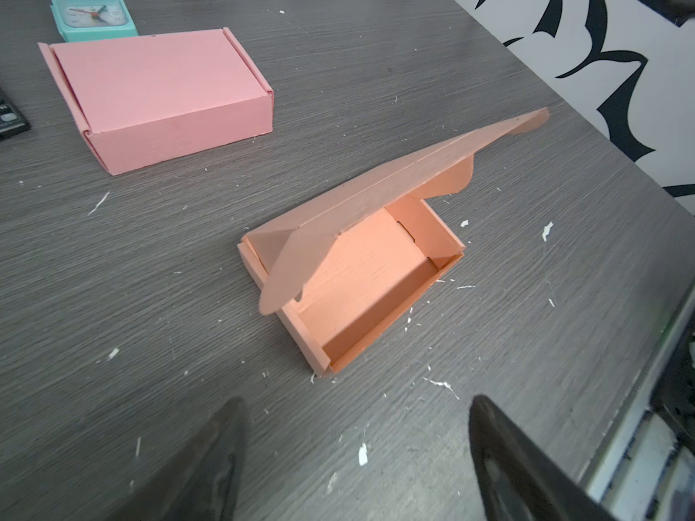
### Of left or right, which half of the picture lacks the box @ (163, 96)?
right

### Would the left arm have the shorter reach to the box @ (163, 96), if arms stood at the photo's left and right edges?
yes

